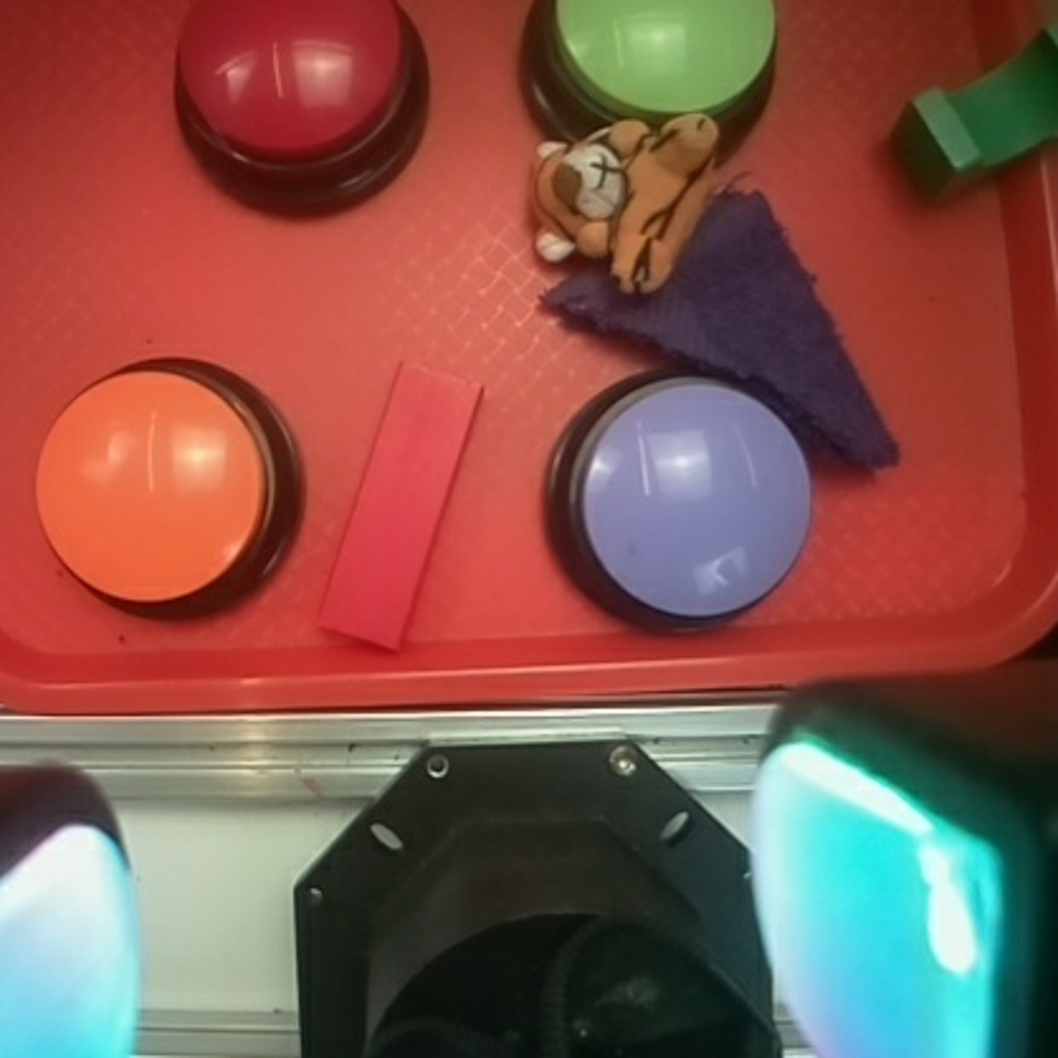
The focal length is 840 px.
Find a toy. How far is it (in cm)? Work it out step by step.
Pixel: (621, 196)
Edge pixels: (626, 120), (626, 292)
Size in the image = 292 - 120 = 172 px
Actual size ≈ 5.6 cm
Depth = focal length × actual size / size in the image = 840 × 5.6 / 172 = 27.3 cm
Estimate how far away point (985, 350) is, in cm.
29.5
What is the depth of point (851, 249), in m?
0.294
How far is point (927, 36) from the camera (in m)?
0.297
